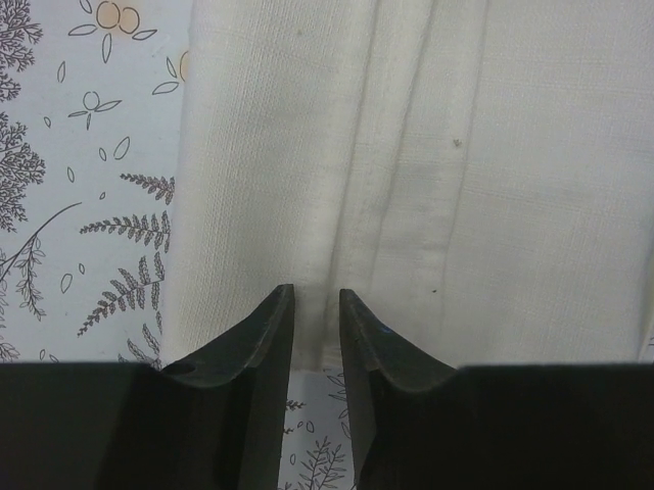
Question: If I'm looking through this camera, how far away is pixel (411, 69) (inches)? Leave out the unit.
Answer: 5.3

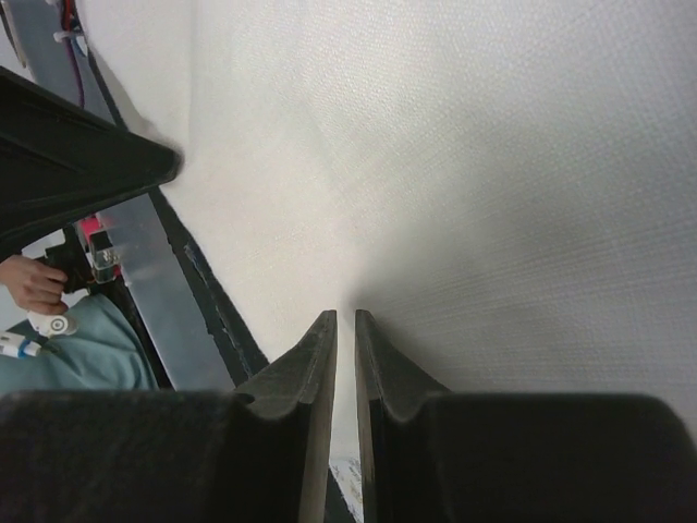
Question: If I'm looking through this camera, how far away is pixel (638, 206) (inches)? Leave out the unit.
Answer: 3.0

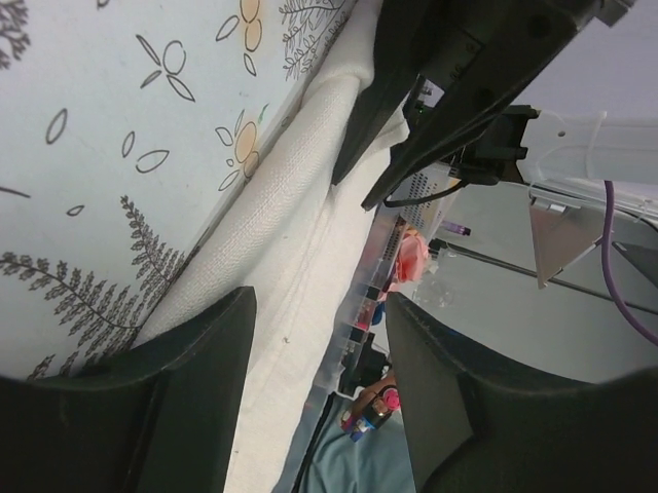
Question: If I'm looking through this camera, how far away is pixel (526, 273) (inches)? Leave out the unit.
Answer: 117.6

